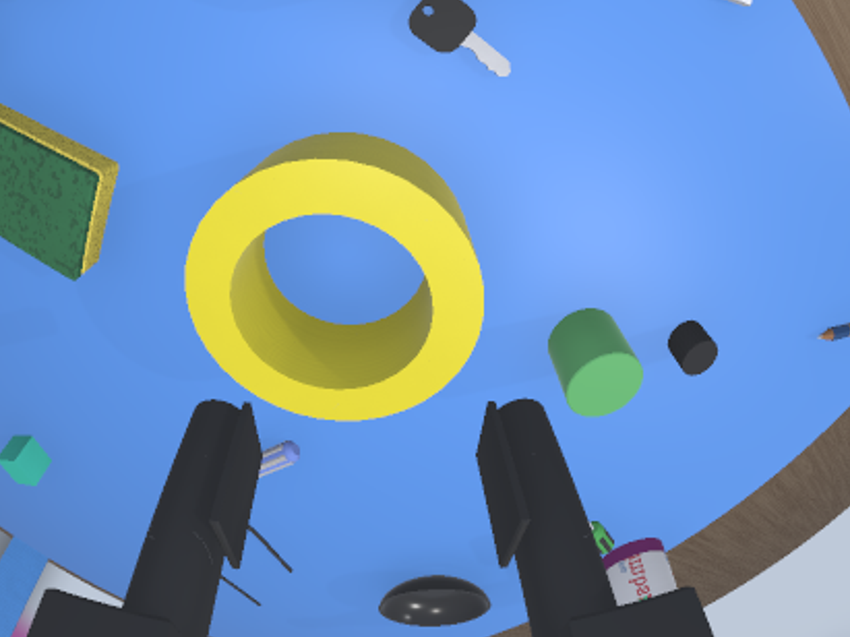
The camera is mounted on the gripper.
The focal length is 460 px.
Q1. What's the left-right, up-down, front-back correction to get the jaws on the sponge at <36, 187>?
A1. left 15.7 cm / up 3.5 cm / forward 10.4 cm

Q2. Does the extended centerline of the gripper come within 2.4 cm of the roll of tape at <307, 344>?
A2. no

Q3. how should u move the fingers to reach the key at <453, 29> (side, height, depth)
A3. right 3.2 cm / up 8.9 cm / forward 10.9 cm

